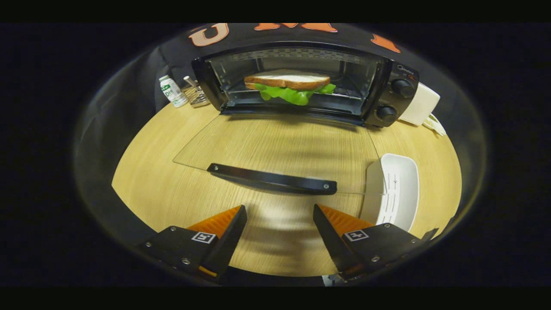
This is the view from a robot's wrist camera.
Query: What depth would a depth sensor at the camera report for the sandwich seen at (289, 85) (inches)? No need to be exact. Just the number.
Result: 7
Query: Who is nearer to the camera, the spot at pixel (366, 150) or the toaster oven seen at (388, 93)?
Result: toaster oven seen at (388, 93)
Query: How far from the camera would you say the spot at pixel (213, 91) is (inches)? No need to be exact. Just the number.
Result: 9
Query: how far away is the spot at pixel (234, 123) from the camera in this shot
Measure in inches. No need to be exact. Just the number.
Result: 11
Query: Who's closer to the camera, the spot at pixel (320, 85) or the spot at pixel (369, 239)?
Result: spot at pixel (369, 239)
